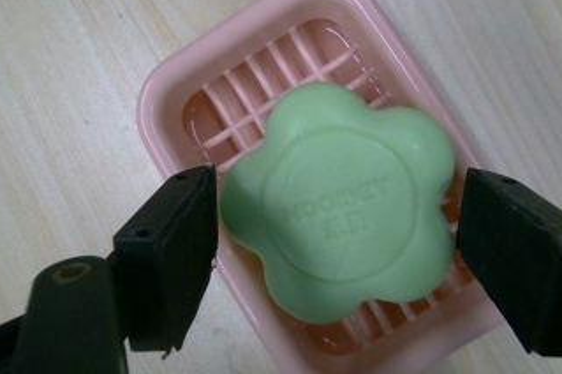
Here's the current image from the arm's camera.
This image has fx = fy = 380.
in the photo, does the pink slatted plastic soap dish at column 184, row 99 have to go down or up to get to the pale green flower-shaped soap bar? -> down
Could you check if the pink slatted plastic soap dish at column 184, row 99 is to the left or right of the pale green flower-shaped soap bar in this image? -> left
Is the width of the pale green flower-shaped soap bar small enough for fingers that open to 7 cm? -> yes
